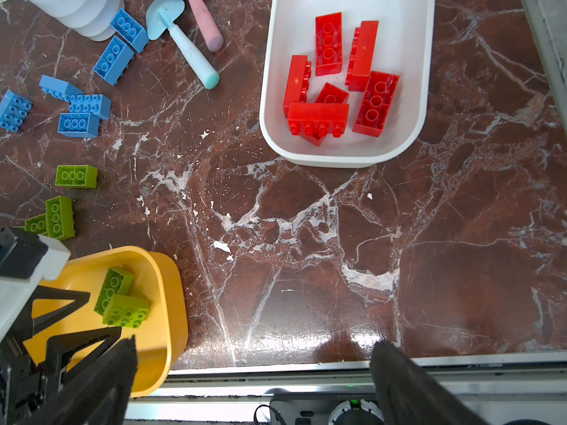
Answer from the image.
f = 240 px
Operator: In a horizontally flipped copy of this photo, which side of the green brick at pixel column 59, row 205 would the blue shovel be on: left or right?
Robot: Left.
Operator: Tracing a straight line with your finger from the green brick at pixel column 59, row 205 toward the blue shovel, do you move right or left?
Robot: Right.
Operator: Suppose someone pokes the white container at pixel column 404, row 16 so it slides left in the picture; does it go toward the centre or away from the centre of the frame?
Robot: Toward the centre.
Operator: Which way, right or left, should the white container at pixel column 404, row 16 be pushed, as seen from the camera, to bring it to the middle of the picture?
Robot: Left.
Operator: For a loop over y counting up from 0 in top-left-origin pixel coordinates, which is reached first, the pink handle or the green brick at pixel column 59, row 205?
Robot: The pink handle.
